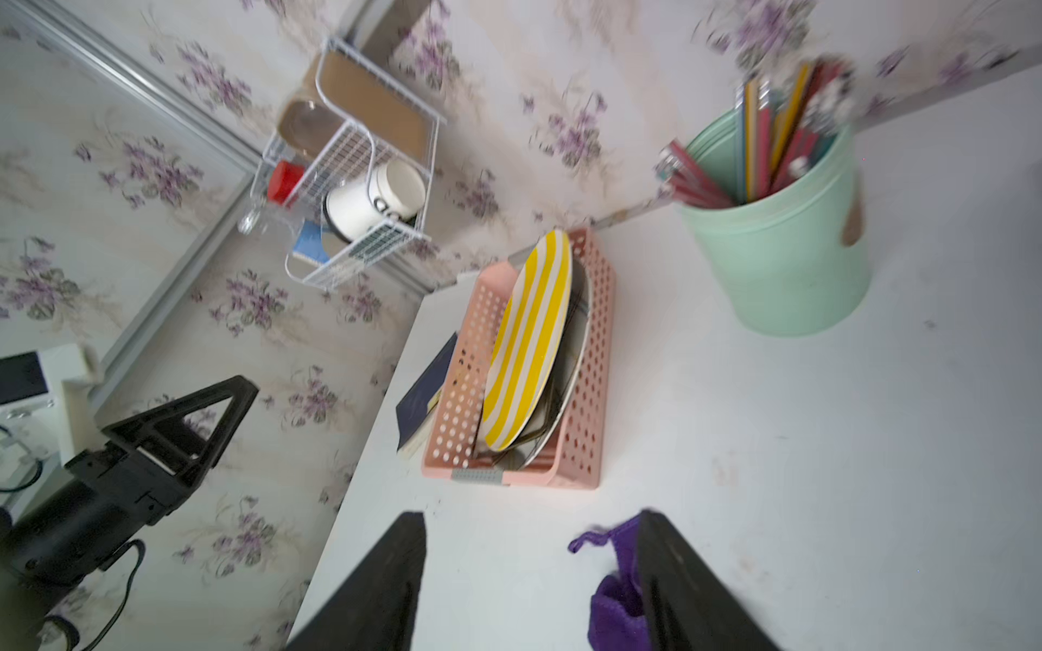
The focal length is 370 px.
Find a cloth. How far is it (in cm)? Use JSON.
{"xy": [616, 606], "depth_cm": 28.3}
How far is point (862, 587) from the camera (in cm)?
22.7
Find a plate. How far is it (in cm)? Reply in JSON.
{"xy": [537, 306], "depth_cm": 43.0}
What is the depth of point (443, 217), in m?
0.711
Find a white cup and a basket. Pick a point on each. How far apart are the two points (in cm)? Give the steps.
White cup: at (396, 186), depth ≈ 44.8 cm
Basket: at (566, 466), depth ≈ 33.3 cm
Difference in the image plane ≈ 34.1 cm
Depth difference = 44.8 − 33.3 = 11.5 cm
Distance = √(difference in the image plane² + depth difference²) = √(34.1² + 11.5²) = 36.0 cm
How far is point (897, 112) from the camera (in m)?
0.371
